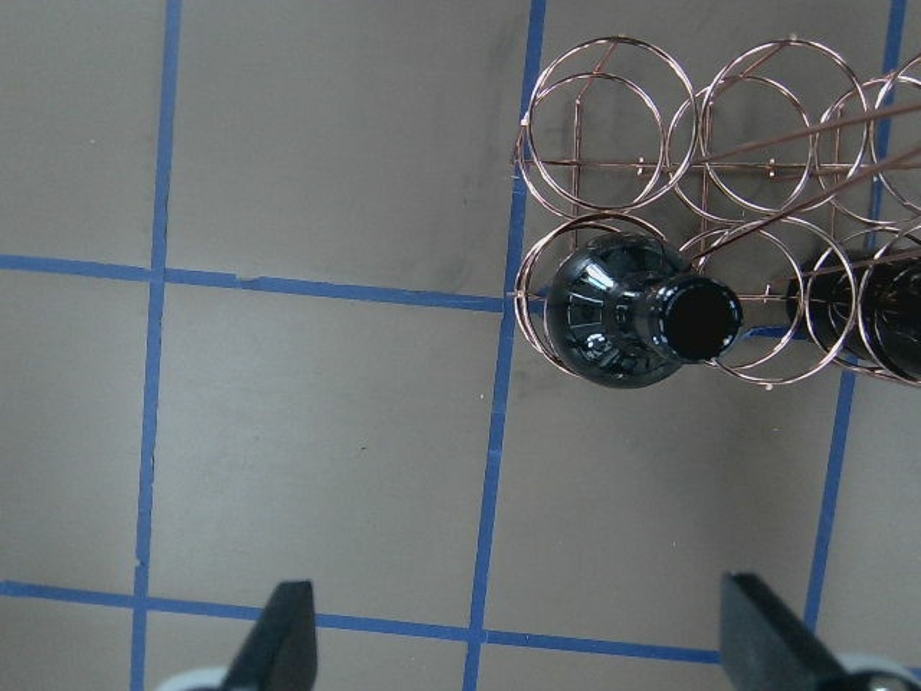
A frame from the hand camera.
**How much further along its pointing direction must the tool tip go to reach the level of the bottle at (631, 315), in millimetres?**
100

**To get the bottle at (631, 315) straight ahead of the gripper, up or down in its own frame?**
up

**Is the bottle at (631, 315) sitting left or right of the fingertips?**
right

